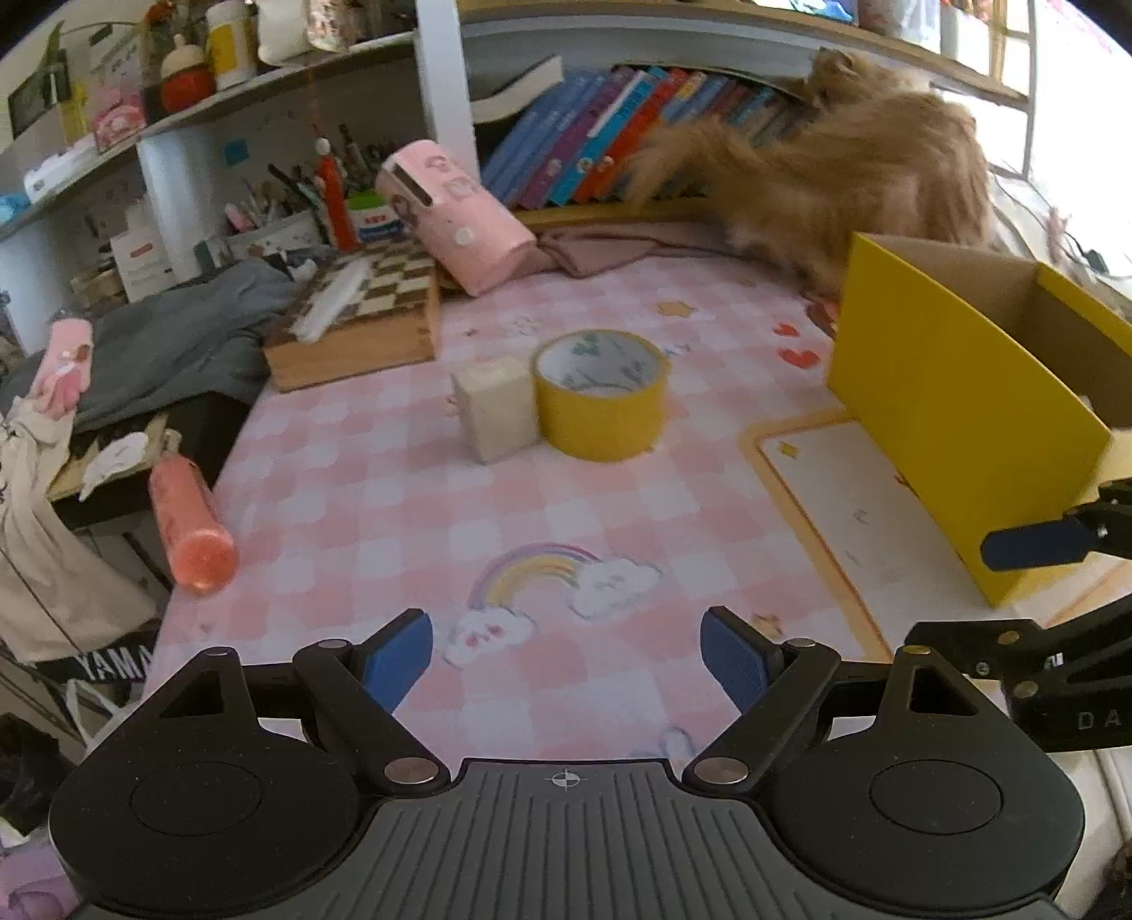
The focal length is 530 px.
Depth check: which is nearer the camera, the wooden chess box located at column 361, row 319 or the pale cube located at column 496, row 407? The pale cube
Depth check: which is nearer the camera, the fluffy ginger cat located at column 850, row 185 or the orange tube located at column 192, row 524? The orange tube
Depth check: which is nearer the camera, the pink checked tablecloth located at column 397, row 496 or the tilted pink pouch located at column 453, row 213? The pink checked tablecloth
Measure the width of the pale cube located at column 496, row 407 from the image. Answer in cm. 4.4 cm
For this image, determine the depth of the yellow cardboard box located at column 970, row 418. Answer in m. 0.211 m
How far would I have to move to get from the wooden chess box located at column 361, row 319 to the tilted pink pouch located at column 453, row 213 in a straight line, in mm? 142 mm
